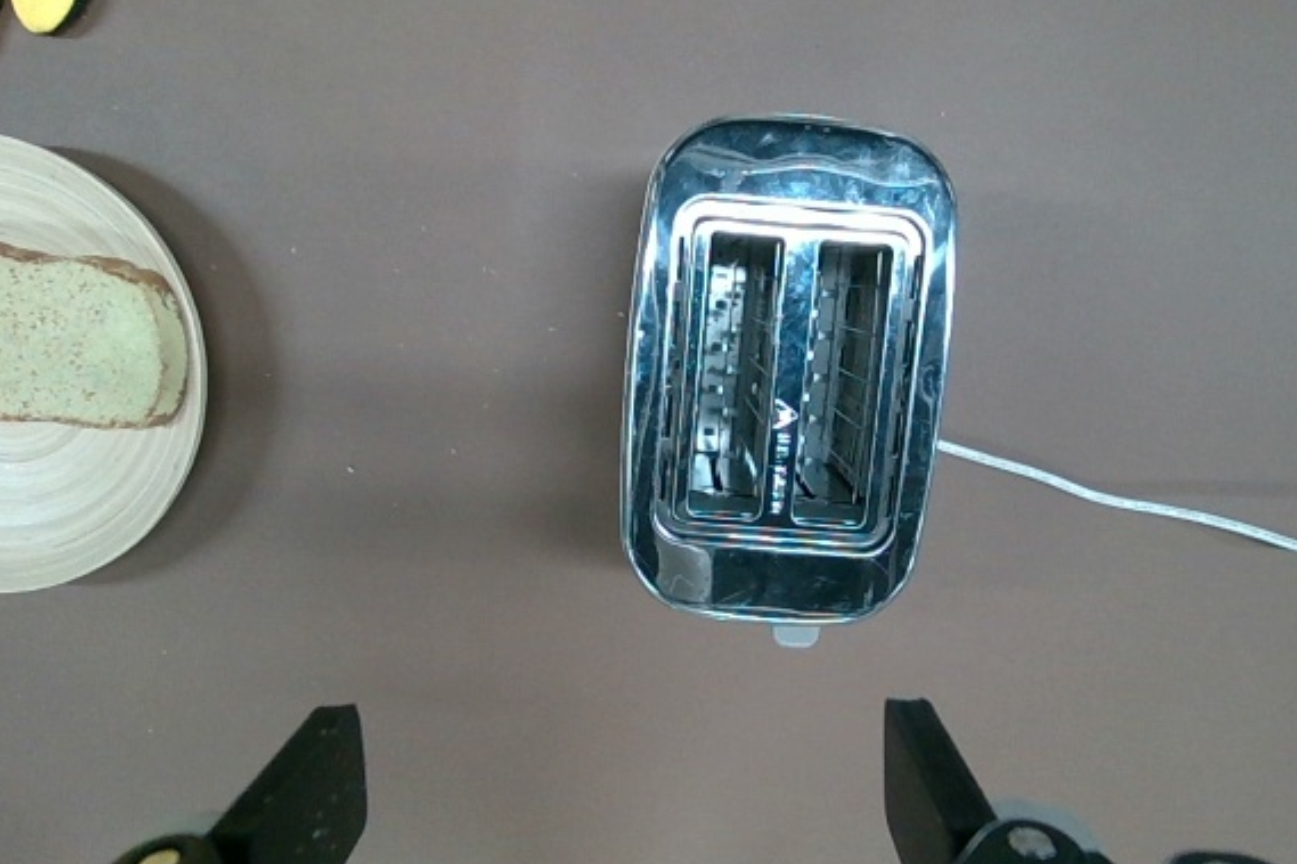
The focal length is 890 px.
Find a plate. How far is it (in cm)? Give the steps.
Location: (51, 500)
Endpoints: (77, 167), (77, 577)
Size in the image = 577 - 167 = 410 px
Actual size: about 27.2 cm
Distance = focal length * actual size / size in the image = 890 * 27.2 / 410 = 59.0 cm
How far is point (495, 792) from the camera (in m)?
0.647
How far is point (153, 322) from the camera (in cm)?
54.9
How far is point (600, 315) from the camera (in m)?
0.602
